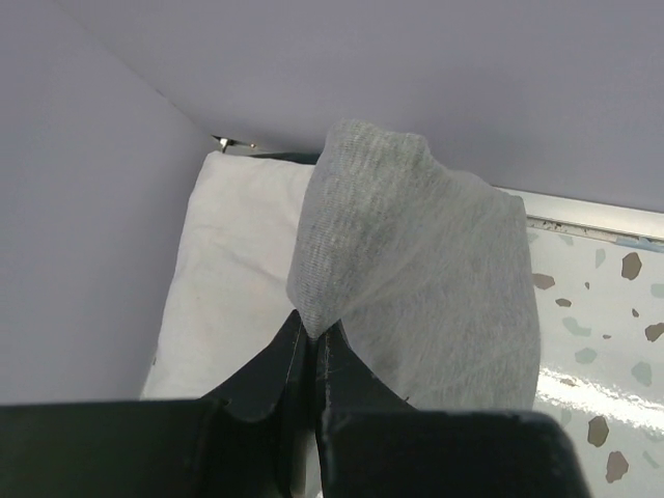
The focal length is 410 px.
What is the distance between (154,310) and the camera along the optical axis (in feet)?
1.447

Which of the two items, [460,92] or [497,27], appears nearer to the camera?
[497,27]

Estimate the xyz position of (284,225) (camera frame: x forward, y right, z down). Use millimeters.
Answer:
(370, -49, -24)

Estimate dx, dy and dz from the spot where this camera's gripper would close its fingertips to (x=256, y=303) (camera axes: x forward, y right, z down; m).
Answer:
(0.208, -0.064, 0.021)

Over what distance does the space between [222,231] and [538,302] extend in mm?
281

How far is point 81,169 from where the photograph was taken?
1.114 ft

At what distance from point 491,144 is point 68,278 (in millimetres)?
363

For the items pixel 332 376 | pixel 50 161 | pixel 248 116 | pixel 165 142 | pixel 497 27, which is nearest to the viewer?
pixel 332 376

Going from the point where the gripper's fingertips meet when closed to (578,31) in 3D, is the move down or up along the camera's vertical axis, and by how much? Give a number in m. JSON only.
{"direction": "up", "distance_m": 0.119}

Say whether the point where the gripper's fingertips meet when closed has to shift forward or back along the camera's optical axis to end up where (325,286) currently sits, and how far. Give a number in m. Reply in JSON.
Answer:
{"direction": "back", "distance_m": 0.032}

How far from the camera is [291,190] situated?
0.377 metres

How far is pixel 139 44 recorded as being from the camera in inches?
12.05

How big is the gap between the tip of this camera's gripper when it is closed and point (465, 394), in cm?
11.7

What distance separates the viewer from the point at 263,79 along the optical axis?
0.982ft

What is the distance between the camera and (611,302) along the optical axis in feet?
0.949

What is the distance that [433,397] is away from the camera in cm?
19.9

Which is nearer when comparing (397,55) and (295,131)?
(397,55)

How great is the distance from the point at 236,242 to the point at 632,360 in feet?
1.074

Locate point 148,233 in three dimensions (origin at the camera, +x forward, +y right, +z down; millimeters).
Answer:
(416, -196, -19)

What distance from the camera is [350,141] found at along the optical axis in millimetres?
128

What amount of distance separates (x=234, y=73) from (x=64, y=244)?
0.669ft

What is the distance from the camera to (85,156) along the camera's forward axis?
340 millimetres

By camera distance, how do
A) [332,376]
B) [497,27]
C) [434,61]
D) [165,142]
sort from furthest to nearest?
[165,142], [434,61], [497,27], [332,376]

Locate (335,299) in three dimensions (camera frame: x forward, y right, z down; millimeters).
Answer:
(118, -1, 14)

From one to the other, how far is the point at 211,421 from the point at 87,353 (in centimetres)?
41.9

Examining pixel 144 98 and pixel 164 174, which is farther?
pixel 164 174

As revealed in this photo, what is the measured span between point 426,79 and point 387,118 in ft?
0.207
